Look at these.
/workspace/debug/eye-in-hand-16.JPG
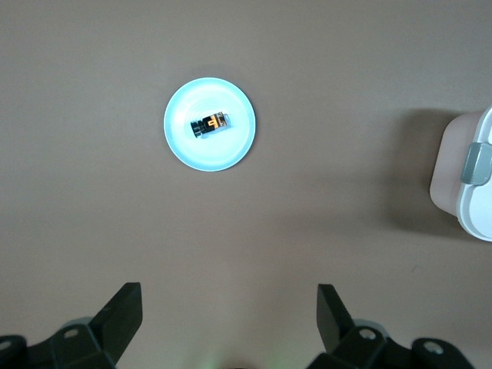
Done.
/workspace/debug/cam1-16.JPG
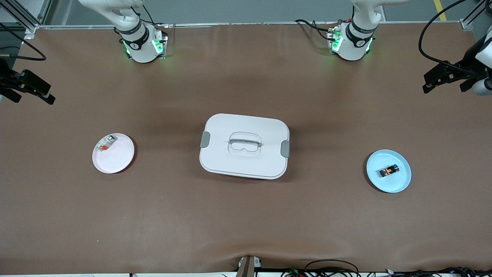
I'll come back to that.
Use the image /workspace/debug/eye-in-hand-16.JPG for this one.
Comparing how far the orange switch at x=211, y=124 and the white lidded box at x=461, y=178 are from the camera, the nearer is the white lidded box.
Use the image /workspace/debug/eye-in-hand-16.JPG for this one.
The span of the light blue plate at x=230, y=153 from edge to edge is 18.5cm.
